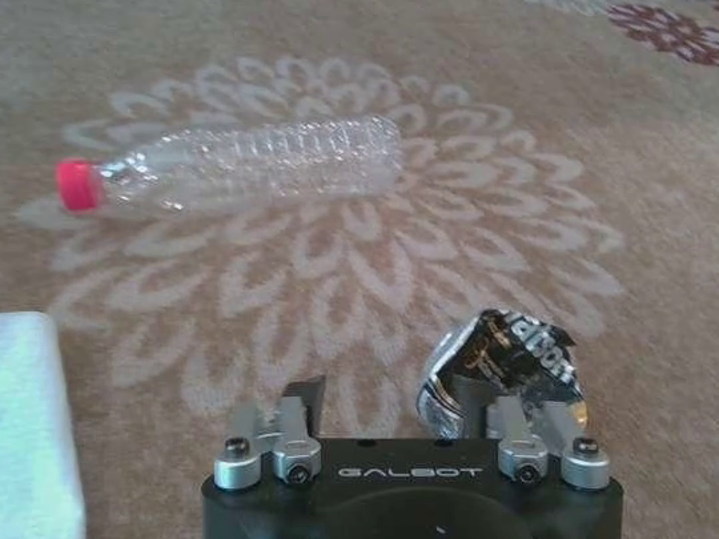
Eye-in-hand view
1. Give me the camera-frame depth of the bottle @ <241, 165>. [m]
Estimated at 0.365 meters.
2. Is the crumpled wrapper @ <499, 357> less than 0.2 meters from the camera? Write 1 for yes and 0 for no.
0
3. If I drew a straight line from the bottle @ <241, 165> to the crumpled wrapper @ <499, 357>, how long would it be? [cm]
roughly 21.9 centimeters
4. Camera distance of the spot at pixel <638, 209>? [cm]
That's 46.0 centimeters.
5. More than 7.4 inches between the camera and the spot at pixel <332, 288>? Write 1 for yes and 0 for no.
1
